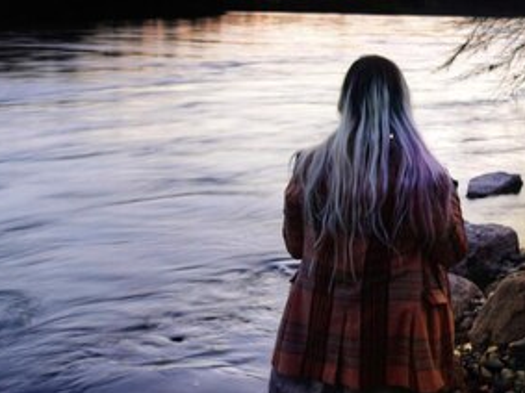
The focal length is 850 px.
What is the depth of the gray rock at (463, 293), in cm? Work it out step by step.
Opposite edges: (456, 274), (456, 319)
True size: about 33.0 cm
Apparent size = 319 - 274 = 45 px
Distance = focal length * true size / apparent size = 850 * 33.0 / 45 = 623.3 cm
